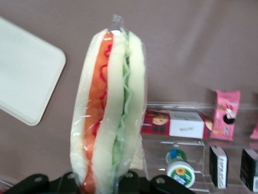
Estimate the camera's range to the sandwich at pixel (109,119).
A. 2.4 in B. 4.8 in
B.
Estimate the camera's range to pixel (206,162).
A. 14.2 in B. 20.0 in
B.
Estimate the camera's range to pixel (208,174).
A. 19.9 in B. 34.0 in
A.
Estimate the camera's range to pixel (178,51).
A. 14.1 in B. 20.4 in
B.
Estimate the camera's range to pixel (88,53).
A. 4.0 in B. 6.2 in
B.
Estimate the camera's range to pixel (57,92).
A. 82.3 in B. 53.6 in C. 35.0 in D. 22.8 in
D.
